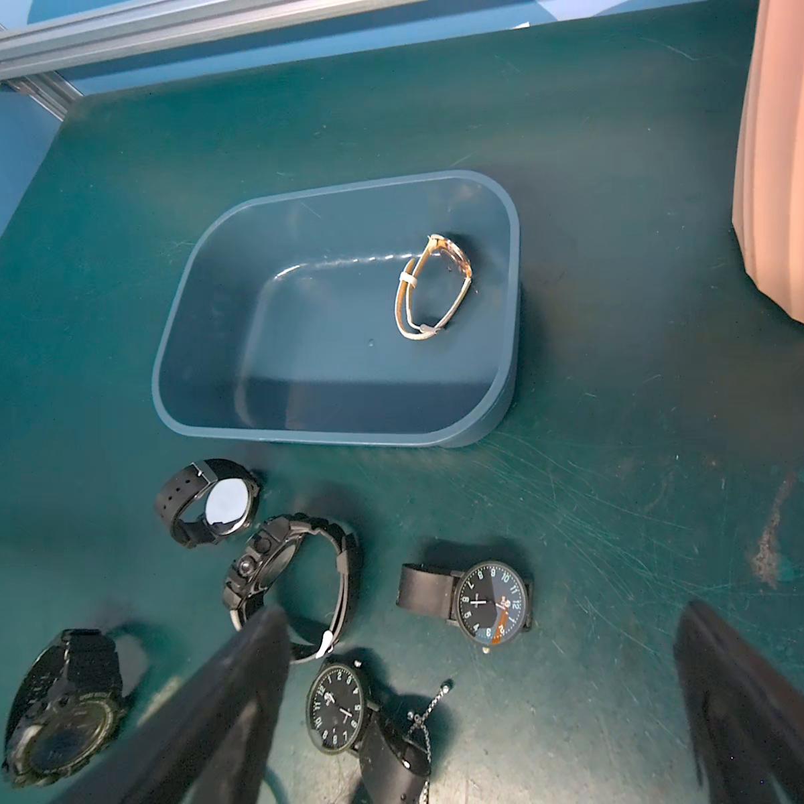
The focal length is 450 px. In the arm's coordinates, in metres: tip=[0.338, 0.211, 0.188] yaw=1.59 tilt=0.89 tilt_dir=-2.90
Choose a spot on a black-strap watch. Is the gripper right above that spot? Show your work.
Black-strap watch: pixel (348, 724)
Spot straight below the gripper: (555, 611)
Offset right in the image ~ -0.117 m
Offset up in the image ~ -0.055 m
Image right, in the arm's axes = (cos(yaw), sin(yaw)) = (cos(1.59), sin(1.59)) = (-0.019, 1.000)
Image up, in the arm's axes = (-sin(yaw), cos(yaw)) = (-1.000, -0.019)
Move = offset right * image right + offset up * image up = -0.117 * (-0.019, 1.000) + (-0.055) * (-1.000, -0.019) = (0.057, -0.116) m
Goal = tip + move = (0.338, 0.211) + (0.057, -0.116) = (0.395, 0.095) m
Distance to move = sqrt(0.057**2 + (-0.116)**2) = 0.129 m
Lined up (within 0.02 m)? 0.129 >= 0.02, so no
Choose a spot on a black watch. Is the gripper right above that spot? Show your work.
Black watch: pixel (482, 598)
Spot straight below the gripper: (555, 611)
Offset right in the image ~ -0.038 m
Offset up in the image ~ 0.006 m
Image right, in the arm's axes = (cos(yaw), sin(yaw)) = (cos(1.59), sin(1.59)) = (-0.019, 1.000)
Image up, in the arm's axes = (-sin(yaw), cos(yaw)) = (-1.000, -0.019)
Move = offset right * image right + offset up * image up = -0.038 * (-0.019, 1.000) + 0.006 * (-1.000, -0.019) = (-0.005, -0.038) m
Goal = tip + move = (0.338, 0.211) + (-0.005, -0.038) = (0.333, 0.173) m
Distance to move = sqrt((-0.005)**2 + (-0.038)**2) = 0.038 m
Lined up (within 0.02 m)? 0.038 >= 0.02, so no
